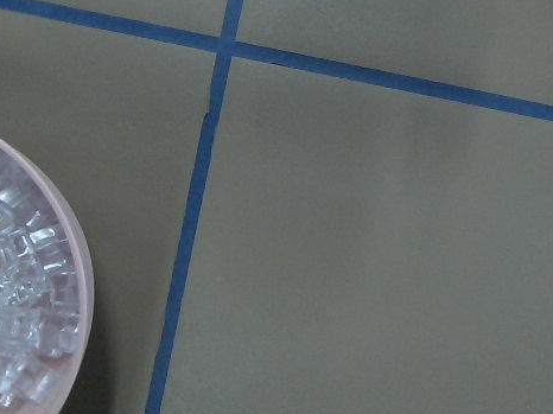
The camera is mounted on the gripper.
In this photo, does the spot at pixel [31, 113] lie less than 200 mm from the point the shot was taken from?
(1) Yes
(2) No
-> (2) No
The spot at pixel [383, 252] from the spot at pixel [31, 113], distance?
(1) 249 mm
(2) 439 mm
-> (1) 249 mm
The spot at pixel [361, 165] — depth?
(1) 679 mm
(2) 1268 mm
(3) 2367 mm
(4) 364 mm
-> (4) 364 mm
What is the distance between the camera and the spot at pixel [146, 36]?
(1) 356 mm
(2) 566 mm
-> (1) 356 mm
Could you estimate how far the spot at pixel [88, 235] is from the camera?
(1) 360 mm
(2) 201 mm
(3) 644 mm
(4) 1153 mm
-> (1) 360 mm
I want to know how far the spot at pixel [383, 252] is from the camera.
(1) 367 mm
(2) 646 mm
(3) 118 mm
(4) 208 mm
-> (1) 367 mm
